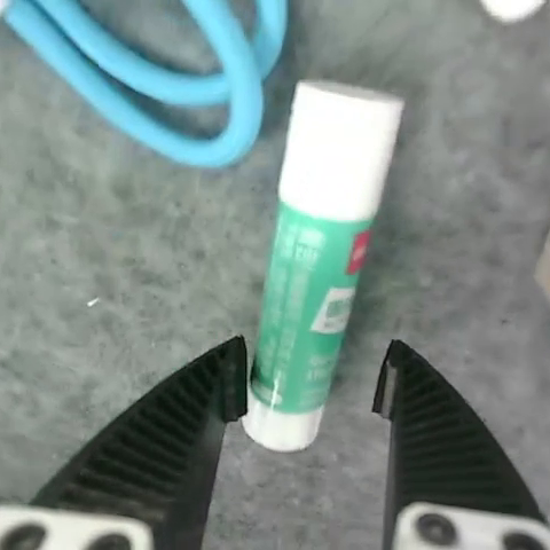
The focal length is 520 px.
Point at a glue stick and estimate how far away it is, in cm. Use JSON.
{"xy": [328, 253], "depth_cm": 10.4}
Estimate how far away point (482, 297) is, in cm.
12.6
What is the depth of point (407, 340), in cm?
13.3
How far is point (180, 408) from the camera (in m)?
0.105
